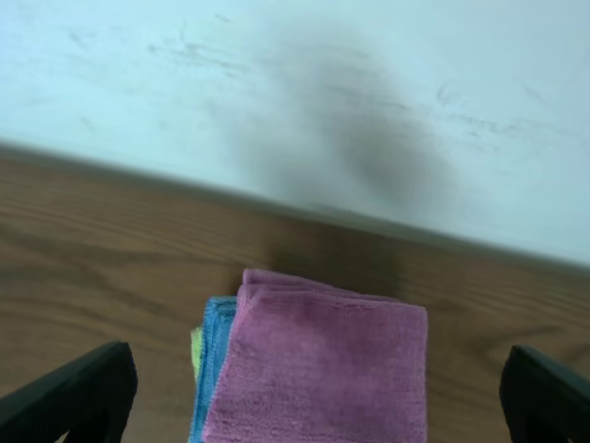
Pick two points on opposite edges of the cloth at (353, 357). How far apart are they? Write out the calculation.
Real size: about 14.1 cm
Endpoints: (226, 356), (425, 358)
Size in pixels = sqrt((425 - 226)^2 + (358 - 356)^2) = 199 px
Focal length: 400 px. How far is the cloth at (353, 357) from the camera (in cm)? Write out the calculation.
Depth = focal length * real size / size in pixels = 400 * 14.1 / 199 = 28.3 cm
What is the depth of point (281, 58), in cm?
31.6
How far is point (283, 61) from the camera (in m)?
0.32
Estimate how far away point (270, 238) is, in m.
0.42
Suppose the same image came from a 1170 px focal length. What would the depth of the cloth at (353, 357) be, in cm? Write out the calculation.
Depth = focal length * real size / size in pixels = 1170 * 14.1 / 199 = 82.9 cm
